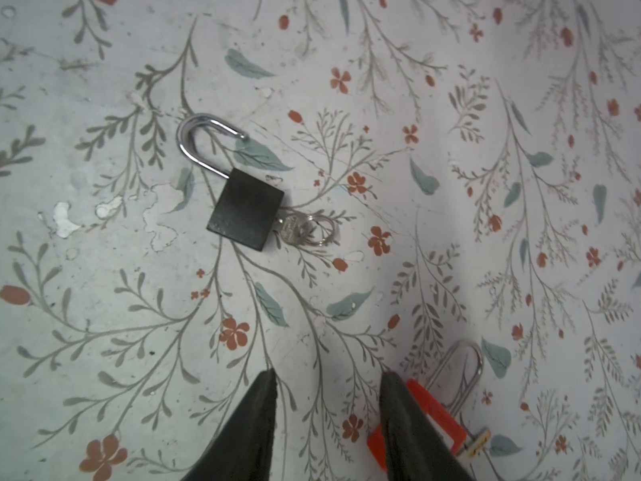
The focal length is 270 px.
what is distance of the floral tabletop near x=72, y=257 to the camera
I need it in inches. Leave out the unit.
4.9
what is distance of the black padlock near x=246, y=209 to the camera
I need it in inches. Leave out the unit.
5.2
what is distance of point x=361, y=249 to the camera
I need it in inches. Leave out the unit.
6.4
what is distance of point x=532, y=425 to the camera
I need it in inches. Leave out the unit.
7.9
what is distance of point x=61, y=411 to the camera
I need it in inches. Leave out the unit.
4.9
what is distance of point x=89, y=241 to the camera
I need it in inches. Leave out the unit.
5.0
